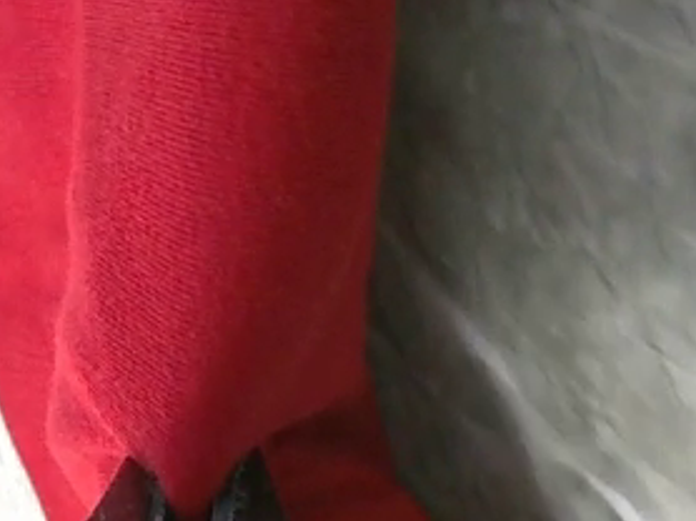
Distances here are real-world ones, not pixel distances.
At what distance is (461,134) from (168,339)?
5.3cm

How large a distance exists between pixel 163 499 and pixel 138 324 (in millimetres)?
25

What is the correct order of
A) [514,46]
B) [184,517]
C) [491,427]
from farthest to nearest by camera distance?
[491,427], [514,46], [184,517]

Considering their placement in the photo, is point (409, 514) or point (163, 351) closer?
point (163, 351)

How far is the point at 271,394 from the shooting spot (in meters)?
0.13

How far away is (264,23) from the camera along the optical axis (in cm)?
12.1

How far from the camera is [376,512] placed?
179 millimetres

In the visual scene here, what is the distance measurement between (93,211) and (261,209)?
0.03m

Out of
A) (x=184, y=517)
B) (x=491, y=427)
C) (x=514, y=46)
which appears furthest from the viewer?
(x=491, y=427)

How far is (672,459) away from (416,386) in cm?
4.9

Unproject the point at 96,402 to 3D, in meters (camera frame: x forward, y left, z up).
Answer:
(0.133, 0.035, -0.020)

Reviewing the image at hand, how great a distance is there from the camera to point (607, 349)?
0.14 meters

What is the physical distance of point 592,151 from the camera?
0.438ft

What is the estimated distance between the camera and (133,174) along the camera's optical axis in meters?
0.13

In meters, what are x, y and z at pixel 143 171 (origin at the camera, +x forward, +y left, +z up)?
(0.126, 0.026, 0.011)

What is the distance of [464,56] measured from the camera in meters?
0.14

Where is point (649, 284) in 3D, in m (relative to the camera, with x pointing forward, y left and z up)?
(0.135, -0.039, -0.003)

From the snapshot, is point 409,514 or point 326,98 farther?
point 409,514

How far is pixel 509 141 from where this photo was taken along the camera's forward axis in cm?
14.3

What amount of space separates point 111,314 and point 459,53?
0.06 meters

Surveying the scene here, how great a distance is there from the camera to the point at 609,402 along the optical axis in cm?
14.8

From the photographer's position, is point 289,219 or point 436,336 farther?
point 436,336
